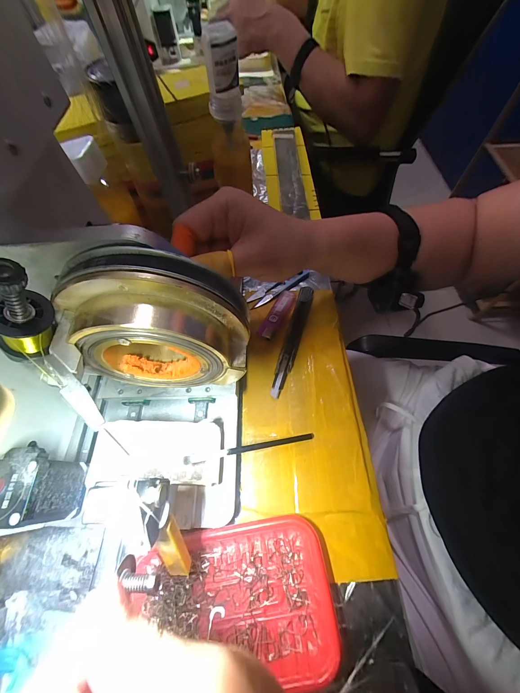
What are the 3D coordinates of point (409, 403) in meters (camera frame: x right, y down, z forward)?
(0.245, 0.094, 0.442)

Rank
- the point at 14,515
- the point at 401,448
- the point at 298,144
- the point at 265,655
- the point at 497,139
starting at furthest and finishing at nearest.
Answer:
1. the point at 497,139
2. the point at 298,144
3. the point at 401,448
4. the point at 265,655
5. the point at 14,515

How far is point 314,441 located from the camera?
11.06 inches

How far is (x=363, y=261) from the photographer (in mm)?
280

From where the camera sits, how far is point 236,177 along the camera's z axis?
396mm

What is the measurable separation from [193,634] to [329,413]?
8.74 inches

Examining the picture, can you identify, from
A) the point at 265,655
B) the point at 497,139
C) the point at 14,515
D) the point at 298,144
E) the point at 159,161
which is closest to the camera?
the point at 14,515

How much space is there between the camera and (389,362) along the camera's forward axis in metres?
0.50

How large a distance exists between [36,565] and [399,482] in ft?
1.36

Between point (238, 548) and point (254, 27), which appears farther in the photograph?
point (254, 27)

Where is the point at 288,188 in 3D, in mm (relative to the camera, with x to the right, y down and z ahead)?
(47, -263, 446)

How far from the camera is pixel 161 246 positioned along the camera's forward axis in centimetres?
14.8

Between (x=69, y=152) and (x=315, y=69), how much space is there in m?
0.56

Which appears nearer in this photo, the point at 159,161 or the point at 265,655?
the point at 265,655

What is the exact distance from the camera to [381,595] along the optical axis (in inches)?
8.90

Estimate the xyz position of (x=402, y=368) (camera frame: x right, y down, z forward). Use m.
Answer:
(0.259, 0.040, 0.487)

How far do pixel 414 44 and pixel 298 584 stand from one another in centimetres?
94.2

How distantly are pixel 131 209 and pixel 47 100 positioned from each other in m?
0.17

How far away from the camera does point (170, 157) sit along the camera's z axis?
261 mm

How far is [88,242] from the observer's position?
142 mm

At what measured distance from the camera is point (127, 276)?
0.436 ft

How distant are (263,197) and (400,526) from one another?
0.56 m
